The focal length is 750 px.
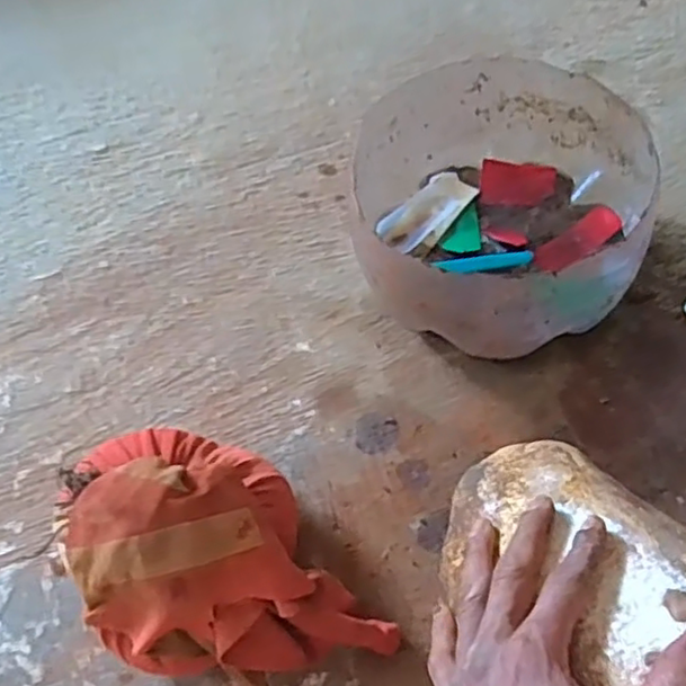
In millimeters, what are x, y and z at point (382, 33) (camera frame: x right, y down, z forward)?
(48, -349, 876)

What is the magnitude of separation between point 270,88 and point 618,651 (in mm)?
698

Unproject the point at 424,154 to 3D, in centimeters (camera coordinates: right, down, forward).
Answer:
(7.6, -17.1, 69.6)

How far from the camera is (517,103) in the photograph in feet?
2.175

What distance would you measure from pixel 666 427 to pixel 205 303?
1.345ft

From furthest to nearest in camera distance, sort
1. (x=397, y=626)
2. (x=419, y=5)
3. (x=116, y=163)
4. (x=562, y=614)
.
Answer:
1. (x=419, y=5)
2. (x=116, y=163)
3. (x=397, y=626)
4. (x=562, y=614)

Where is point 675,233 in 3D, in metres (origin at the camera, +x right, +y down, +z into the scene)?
(0.307, -0.101, 0.665)

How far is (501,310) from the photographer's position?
1.704 feet

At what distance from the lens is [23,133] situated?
847mm

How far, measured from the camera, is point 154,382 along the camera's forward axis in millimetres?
652

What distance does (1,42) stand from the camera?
93.9 centimetres

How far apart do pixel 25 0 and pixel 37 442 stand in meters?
0.609

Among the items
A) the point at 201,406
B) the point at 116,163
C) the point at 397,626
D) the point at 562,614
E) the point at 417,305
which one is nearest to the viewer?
the point at 562,614

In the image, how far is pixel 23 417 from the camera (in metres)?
0.650

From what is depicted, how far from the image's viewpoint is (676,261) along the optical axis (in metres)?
0.647

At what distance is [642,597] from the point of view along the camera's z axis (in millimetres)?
340

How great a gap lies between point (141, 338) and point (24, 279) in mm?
141

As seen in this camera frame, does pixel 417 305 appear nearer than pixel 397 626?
No

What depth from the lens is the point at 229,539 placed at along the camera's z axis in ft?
1.472

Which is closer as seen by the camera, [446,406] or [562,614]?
[562,614]

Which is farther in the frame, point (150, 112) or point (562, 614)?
point (150, 112)

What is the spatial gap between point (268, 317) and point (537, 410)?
0.817 feet

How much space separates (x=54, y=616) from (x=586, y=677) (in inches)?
15.45
